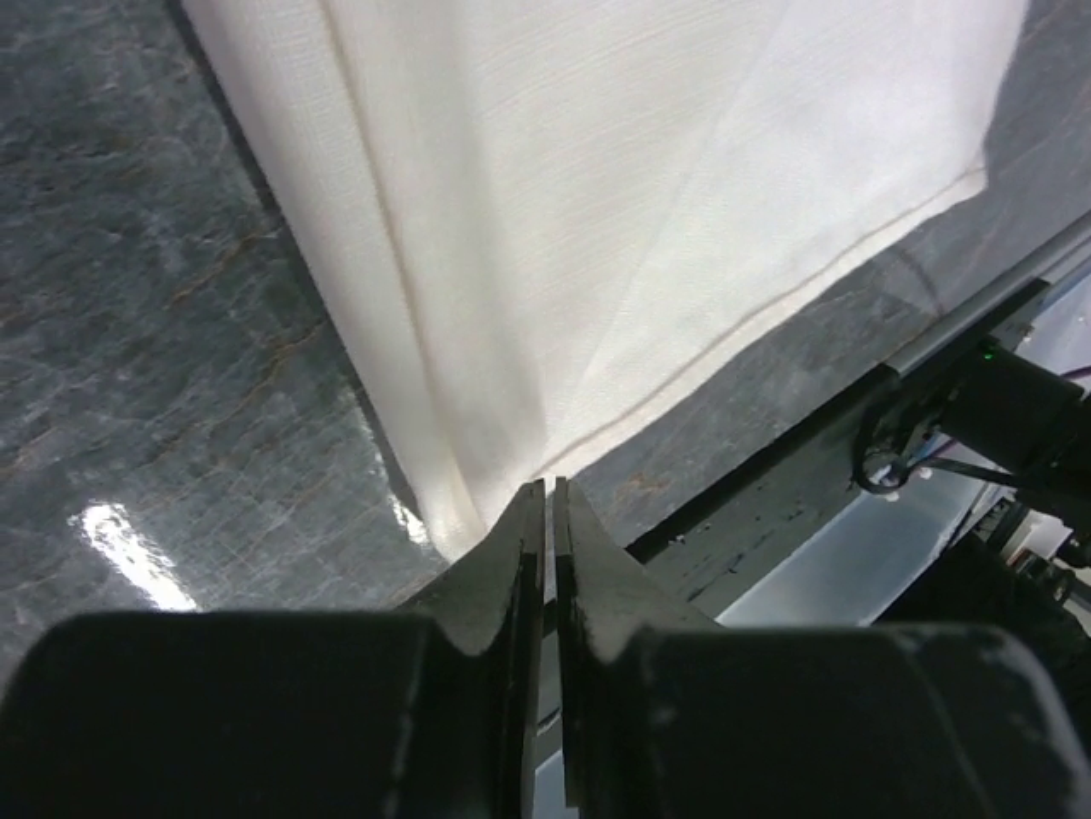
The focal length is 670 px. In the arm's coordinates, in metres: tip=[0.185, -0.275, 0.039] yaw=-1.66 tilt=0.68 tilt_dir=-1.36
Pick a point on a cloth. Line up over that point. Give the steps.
Cloth: pixel (554, 203)
Spot straight below the gripper: (474, 426)
Error right in the image ≈ 0.023 m
Error up in the image ≈ 0.052 m
Image right, in the arm's axes = (cos(yaw), sin(yaw)) = (cos(-1.66), sin(-1.66)) = (-0.089, -0.996)
Image up, in the arm's axes = (-sin(yaw), cos(yaw)) = (0.996, -0.089)
Move = error right × image right + error up × image up = 0.023 × (-0.089, -0.996) + 0.052 × (0.996, -0.089) = (0.050, -0.028) m
Target = tip + move = (0.185, -0.275) + (0.050, -0.028) = (0.235, -0.303) m
Length of the move = √(0.050² + (-0.028)²) = 0.057 m
Lined up before the move (within 0.02 m)? 0.057 ≥ 0.02, so no
